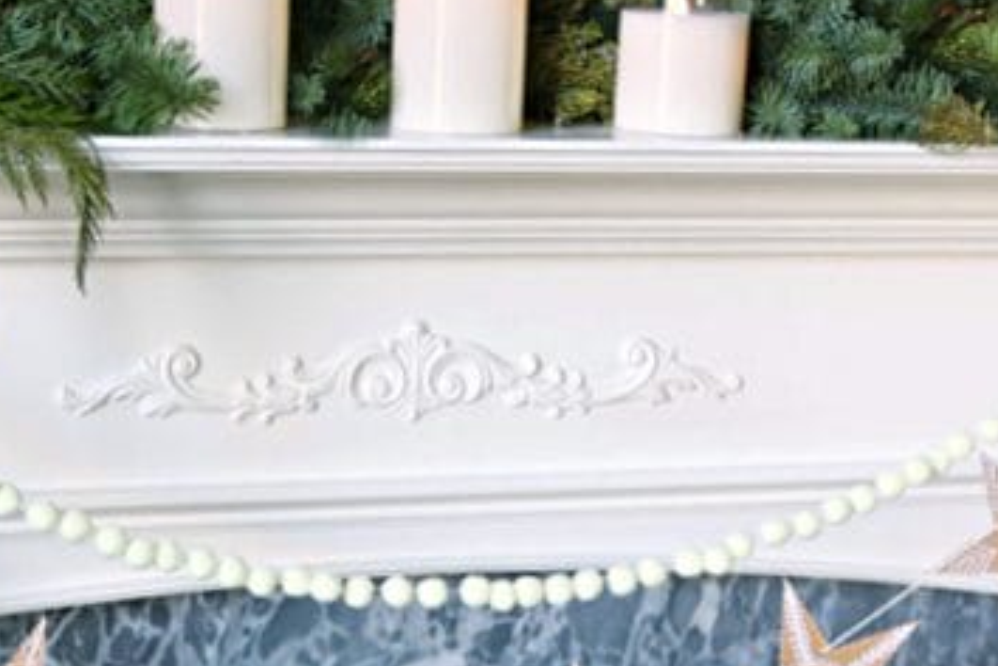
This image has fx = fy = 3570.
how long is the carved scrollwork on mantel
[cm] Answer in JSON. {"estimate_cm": 48}
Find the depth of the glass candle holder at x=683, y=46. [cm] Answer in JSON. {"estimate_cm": 243}
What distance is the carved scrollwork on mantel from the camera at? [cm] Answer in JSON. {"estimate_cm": 251}
